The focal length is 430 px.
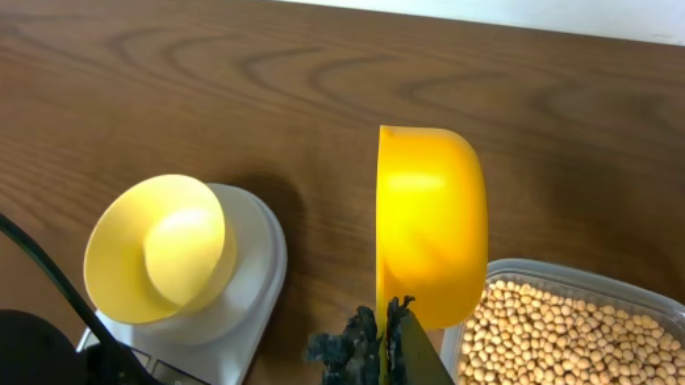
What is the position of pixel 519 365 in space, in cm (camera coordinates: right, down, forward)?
(11.9, 11.6, 27.6)

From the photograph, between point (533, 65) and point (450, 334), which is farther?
point (533, 65)

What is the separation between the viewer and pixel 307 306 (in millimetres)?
375

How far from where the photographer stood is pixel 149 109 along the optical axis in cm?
51.3

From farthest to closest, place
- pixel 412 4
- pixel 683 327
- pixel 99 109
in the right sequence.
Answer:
pixel 99 109 → pixel 412 4 → pixel 683 327

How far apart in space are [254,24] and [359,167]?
0.250 meters

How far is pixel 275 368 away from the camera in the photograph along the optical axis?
35.9 cm

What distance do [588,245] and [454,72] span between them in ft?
0.710

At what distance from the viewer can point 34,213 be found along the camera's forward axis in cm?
48.4

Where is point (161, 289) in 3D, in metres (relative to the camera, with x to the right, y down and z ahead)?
(-0.152, 0.082, 0.367)

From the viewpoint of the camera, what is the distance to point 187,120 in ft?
1.622

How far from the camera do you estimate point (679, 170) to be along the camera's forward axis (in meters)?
0.356

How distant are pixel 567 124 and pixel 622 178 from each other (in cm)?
7.1

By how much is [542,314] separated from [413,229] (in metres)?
0.236

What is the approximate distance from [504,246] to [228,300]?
23.6 centimetres

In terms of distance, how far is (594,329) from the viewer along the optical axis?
27.5cm

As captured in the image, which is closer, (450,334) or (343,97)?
(450,334)

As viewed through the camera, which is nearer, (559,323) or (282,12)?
(559,323)

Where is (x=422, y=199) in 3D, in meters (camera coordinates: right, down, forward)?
(0.020, 0.002, 0.102)

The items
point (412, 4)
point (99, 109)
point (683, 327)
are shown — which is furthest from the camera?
point (99, 109)

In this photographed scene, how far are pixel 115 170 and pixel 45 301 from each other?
0.484 ft

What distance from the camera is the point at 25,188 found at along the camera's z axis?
0.502m

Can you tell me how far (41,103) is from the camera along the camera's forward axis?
21.88 inches
